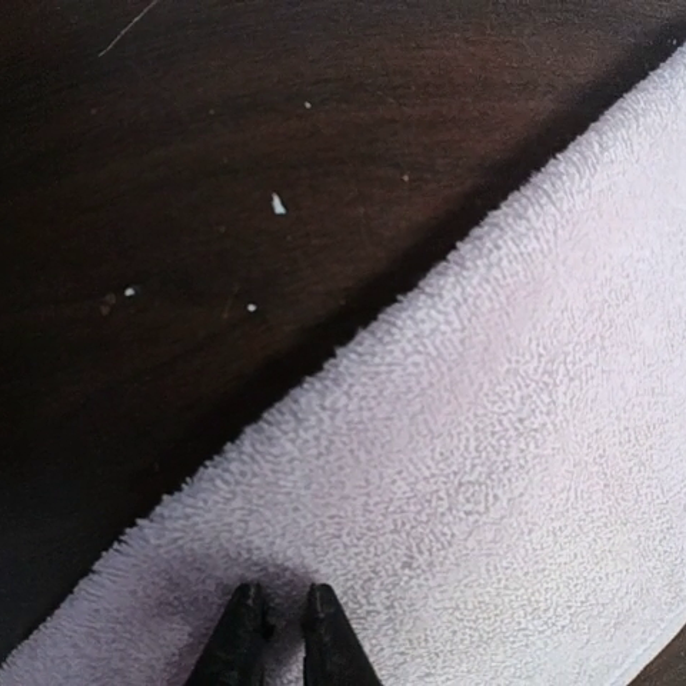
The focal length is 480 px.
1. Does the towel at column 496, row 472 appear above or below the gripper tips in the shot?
The towel at column 496, row 472 appears above the gripper tips in the shot.
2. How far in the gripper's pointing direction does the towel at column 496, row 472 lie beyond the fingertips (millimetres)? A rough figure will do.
Moving straight along its axis, the tool tip reaches the level of the towel after 15 mm.
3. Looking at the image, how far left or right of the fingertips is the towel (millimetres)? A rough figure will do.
Seen from the wrist camera, the towel is offset from the fingertips by 47 mm right.
